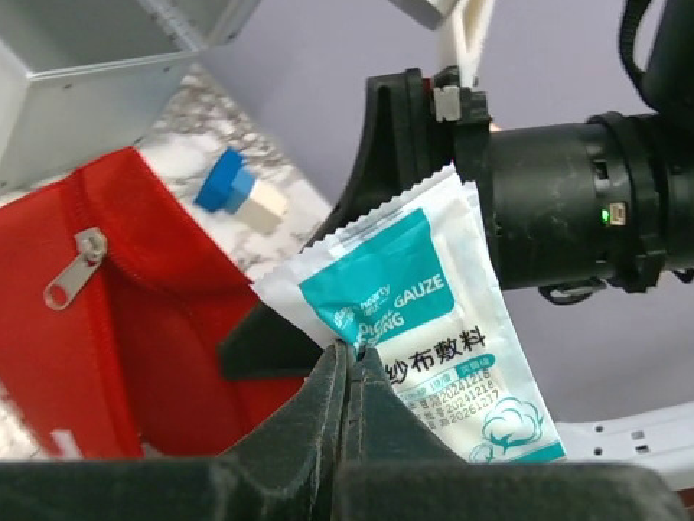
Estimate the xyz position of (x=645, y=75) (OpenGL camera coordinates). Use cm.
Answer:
(9.1, 5.7, -17.0)

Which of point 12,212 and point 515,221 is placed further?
point 12,212

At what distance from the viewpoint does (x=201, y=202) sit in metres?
0.545

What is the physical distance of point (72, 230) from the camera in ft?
0.610

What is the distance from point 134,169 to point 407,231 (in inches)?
3.66

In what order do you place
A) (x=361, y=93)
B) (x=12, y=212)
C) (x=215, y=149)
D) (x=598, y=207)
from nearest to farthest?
(x=598, y=207), (x=12, y=212), (x=215, y=149), (x=361, y=93)

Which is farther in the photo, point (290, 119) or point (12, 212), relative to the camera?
point (290, 119)

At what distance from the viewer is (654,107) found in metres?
0.167

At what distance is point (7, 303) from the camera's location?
7.93 inches

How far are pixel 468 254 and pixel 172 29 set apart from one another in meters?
0.416

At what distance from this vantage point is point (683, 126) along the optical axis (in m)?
0.161

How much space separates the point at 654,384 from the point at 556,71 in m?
0.404

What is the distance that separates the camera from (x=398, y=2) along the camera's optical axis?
0.186m

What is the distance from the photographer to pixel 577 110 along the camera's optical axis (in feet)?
1.877

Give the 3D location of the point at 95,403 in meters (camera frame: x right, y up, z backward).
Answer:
(-0.083, -0.047, -0.189)

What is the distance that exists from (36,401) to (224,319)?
7.2 centimetres

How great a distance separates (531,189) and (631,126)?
40 mm

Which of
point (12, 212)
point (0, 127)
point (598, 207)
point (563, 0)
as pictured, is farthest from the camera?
point (563, 0)

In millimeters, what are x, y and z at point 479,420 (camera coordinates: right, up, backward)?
(38, -46, -157)

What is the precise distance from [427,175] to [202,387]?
117 millimetres

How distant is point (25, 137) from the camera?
15.48 inches

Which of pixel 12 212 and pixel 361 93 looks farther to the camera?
pixel 361 93

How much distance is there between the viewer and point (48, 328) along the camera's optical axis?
19.5 centimetres
